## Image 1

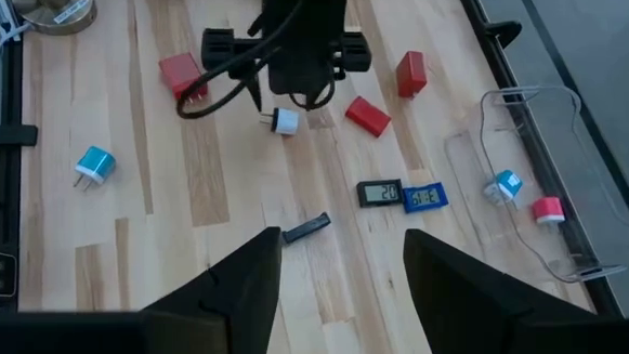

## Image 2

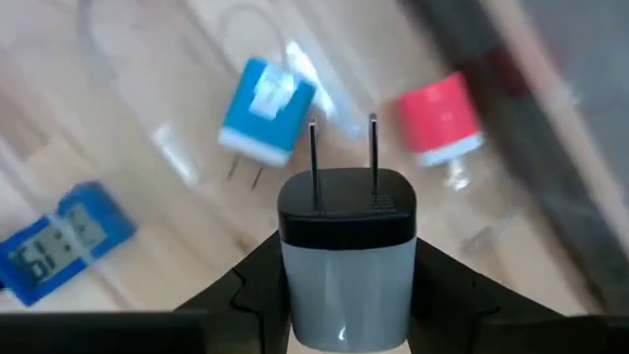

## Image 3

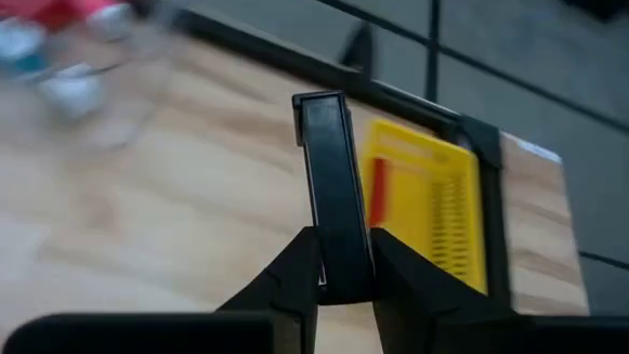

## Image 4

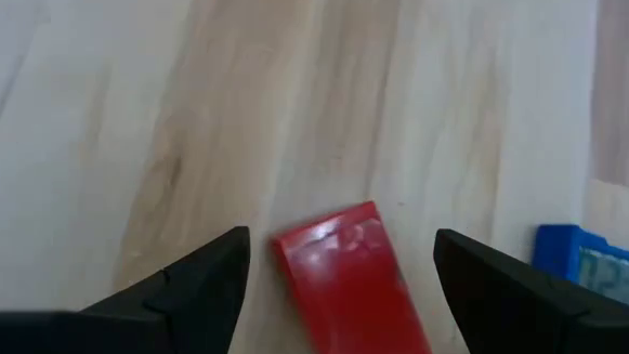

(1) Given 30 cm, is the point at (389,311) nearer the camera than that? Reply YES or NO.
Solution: YES
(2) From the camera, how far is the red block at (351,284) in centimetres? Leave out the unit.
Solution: 11.1
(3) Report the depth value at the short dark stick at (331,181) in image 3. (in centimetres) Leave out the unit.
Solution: 9.9
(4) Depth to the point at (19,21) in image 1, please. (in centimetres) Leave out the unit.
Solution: 47.1
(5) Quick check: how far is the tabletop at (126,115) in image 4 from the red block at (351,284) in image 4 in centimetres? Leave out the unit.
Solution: 9.2
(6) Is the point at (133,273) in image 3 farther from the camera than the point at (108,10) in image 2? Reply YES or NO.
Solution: YES
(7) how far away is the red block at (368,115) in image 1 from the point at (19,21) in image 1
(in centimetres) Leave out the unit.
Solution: 49.8
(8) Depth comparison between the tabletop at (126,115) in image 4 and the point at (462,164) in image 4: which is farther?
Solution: point at (462,164) in image 4
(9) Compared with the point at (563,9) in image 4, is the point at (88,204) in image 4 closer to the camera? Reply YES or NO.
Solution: YES
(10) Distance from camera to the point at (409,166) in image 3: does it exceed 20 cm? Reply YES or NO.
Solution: YES
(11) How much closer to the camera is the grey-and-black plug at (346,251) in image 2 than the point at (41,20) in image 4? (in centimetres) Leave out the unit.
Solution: 4.3
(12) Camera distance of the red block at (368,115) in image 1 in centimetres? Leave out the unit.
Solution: 52.8
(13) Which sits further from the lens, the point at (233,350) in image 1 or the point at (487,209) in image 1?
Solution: point at (487,209) in image 1
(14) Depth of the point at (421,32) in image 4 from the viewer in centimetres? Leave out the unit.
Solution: 14.6
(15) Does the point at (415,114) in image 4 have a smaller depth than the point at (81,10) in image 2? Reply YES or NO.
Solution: YES
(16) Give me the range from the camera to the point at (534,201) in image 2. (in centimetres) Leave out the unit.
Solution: 19.6
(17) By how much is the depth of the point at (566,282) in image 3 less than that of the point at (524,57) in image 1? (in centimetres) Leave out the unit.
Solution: 156.8
